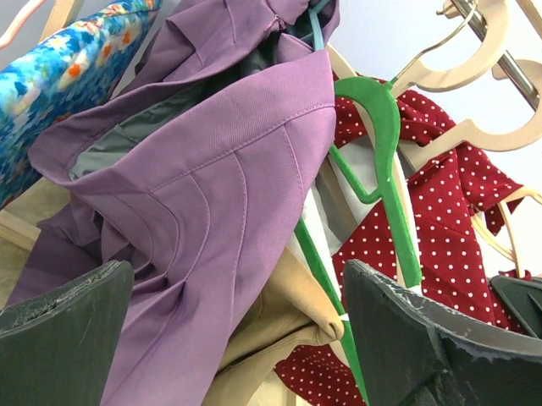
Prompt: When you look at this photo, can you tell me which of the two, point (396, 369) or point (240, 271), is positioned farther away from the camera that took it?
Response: point (240, 271)

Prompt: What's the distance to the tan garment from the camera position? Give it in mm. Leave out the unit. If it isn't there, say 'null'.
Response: 268

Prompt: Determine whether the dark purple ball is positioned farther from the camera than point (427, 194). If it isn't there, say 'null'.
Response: null

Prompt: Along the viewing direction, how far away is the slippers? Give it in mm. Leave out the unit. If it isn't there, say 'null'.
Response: null

